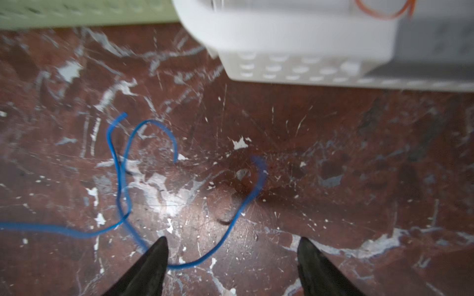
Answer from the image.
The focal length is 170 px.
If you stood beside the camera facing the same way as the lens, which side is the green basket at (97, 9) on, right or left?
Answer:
Left
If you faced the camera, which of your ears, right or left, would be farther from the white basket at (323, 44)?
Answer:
Right
